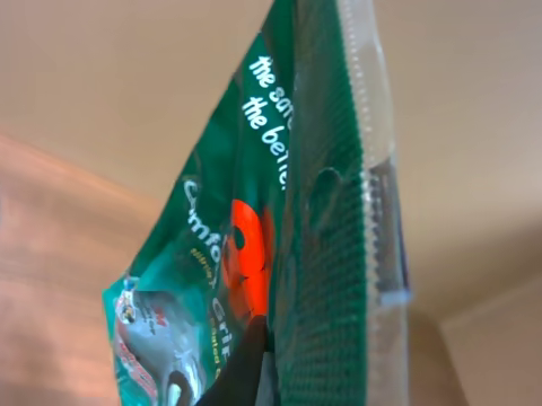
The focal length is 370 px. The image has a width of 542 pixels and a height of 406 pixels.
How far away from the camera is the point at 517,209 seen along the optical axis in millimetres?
794

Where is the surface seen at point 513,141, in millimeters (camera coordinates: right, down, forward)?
(450, -114, 661)

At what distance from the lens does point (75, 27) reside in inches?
20.69

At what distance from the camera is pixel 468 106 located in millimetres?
607

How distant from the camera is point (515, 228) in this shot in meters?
0.843

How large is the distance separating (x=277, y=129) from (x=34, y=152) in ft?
2.359

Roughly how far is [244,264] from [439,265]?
3.139 feet

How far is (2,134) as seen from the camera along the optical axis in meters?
0.658

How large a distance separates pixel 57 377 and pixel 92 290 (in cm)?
13.3

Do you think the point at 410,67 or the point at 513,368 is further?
the point at 513,368

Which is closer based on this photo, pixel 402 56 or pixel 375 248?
pixel 375 248

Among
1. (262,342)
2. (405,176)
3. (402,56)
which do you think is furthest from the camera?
(405,176)

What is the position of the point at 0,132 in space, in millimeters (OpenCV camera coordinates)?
(-475, -124, 654)

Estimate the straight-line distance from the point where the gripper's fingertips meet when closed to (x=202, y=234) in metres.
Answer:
0.057

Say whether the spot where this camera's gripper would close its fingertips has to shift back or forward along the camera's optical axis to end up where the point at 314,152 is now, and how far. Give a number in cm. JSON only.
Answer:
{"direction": "back", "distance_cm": 2.0}

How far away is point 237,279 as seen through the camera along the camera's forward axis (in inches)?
4.77

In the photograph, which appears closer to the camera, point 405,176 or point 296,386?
point 296,386

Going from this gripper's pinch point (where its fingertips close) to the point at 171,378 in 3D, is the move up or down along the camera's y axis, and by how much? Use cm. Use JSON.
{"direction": "down", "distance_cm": 4.4}

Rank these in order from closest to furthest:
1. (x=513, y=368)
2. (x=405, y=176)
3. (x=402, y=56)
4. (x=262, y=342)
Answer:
1. (x=262, y=342)
2. (x=402, y=56)
3. (x=405, y=176)
4. (x=513, y=368)

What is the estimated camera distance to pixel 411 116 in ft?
2.039

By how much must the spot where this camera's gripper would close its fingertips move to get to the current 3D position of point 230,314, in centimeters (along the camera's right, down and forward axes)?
(-1.6, 0.4, 3.2)

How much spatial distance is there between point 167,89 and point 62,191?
271mm

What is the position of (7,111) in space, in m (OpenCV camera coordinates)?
(-0.441, -0.154, 0.623)

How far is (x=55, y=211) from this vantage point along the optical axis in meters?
0.633

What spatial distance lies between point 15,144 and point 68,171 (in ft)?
0.312

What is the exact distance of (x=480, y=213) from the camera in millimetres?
805
